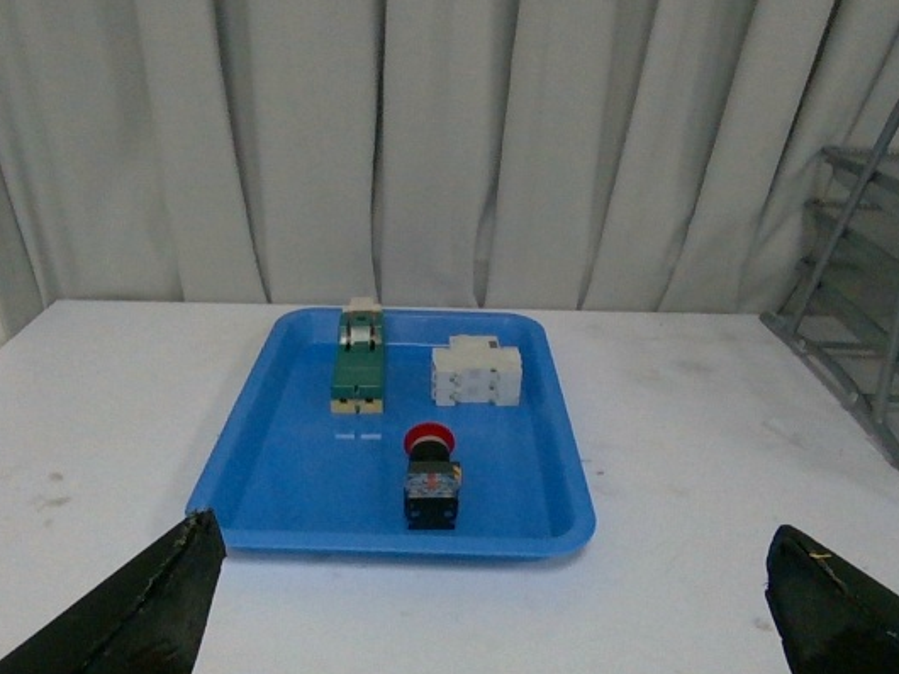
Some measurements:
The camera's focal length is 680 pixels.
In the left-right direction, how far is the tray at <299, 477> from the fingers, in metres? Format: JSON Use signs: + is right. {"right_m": -0.101}
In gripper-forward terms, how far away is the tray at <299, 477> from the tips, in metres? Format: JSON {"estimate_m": 0.331}
